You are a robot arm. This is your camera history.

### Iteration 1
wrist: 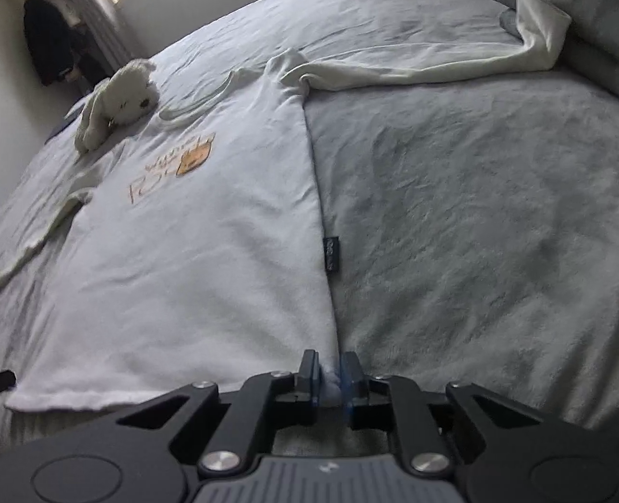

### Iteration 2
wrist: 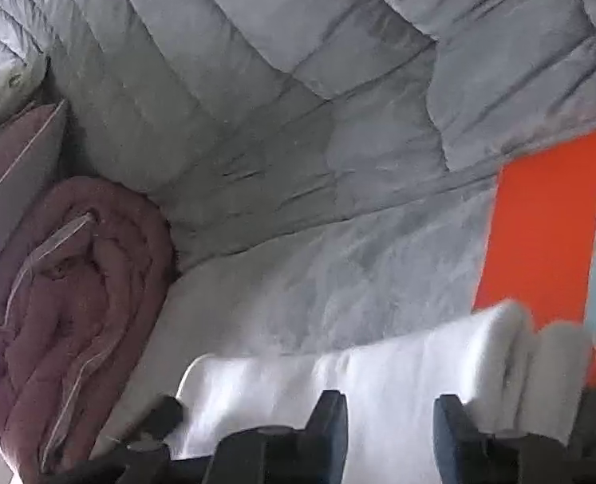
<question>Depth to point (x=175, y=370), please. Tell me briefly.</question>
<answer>About 0.699 m from the camera.</answer>
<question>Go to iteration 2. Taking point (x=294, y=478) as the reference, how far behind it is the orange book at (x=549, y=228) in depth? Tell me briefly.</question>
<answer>The orange book at (x=549, y=228) is 0.192 m farther back.</answer>
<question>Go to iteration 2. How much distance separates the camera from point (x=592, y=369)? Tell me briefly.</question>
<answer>I'd say 0.218 m.</answer>
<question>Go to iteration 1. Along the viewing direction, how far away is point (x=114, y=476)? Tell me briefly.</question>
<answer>Around 0.047 m.</answer>
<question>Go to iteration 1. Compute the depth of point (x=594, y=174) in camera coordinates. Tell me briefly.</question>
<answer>Its depth is about 0.167 m.</answer>
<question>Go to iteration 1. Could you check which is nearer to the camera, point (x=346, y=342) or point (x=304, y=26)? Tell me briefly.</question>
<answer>Point (x=346, y=342) is closer.</answer>
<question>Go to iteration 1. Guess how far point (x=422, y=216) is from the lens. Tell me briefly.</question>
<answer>Roughly 0.204 m.</answer>
